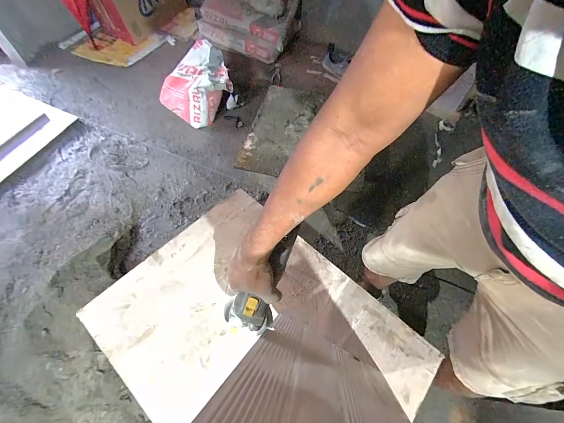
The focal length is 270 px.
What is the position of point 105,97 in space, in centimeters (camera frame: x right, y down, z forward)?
(-108.1, -69.8, 164.3)

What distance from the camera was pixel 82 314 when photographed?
0.69 m

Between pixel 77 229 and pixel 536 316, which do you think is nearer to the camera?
pixel 536 316

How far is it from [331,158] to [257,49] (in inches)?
76.32

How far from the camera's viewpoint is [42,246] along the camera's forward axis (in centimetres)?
112.1

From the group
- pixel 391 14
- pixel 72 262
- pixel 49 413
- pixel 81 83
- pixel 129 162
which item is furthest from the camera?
pixel 81 83

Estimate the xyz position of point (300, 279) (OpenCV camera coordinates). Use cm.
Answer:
(5.5, 20.3, 79.5)

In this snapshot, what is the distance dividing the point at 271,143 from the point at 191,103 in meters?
0.69

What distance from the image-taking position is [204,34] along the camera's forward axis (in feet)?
6.62

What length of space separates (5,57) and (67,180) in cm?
135.2

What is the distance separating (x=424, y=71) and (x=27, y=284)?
136.8 centimetres

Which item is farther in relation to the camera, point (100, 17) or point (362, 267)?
point (100, 17)

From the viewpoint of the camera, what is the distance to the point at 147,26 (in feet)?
7.16

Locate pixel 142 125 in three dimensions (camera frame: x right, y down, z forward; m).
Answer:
(-0.812, -0.500, 1.556)

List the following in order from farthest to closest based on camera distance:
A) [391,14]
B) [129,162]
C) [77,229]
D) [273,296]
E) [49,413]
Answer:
[129,162], [77,229], [49,413], [273,296], [391,14]

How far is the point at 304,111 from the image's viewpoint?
3.909ft

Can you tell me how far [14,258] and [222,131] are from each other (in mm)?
1128

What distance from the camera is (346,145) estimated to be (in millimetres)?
318

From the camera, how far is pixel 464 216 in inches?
20.58

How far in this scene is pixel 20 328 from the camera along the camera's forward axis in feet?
2.90

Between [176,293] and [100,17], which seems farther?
[100,17]

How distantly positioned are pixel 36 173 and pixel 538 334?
193.5 cm

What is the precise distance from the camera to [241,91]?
173.3 centimetres
